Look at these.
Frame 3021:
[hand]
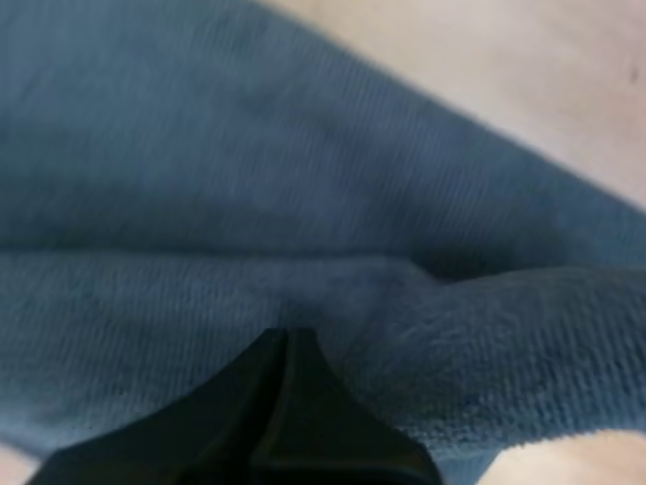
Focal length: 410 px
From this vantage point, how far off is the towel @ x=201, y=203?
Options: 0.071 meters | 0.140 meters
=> 0.140 meters
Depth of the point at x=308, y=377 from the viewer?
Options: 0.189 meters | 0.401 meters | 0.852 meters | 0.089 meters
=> 0.089 meters
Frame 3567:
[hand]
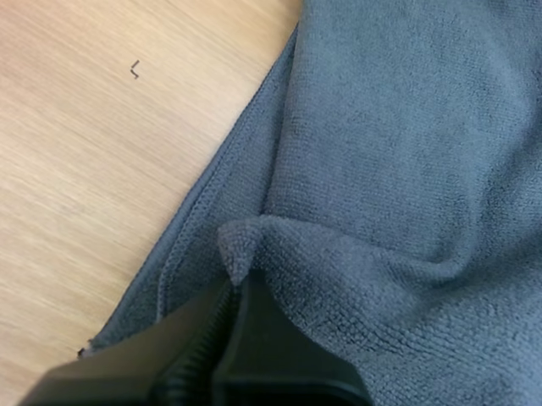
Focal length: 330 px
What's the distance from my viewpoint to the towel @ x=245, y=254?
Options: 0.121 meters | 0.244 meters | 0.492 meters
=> 0.121 meters
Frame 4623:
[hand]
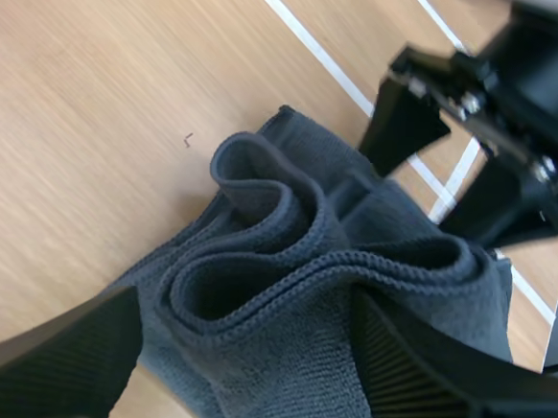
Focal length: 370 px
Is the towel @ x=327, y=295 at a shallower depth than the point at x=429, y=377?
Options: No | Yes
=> No
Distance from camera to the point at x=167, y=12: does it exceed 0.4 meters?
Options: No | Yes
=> No
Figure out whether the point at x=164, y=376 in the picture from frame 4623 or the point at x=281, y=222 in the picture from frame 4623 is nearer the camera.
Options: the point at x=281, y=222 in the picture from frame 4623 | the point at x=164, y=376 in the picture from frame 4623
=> the point at x=281, y=222 in the picture from frame 4623
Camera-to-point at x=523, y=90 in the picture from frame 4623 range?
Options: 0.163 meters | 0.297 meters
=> 0.163 meters
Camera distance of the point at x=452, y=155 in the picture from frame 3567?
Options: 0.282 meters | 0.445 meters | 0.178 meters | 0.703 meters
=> 0.178 meters
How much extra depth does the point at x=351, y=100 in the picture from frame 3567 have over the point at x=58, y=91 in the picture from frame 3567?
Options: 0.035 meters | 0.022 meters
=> 0.035 meters
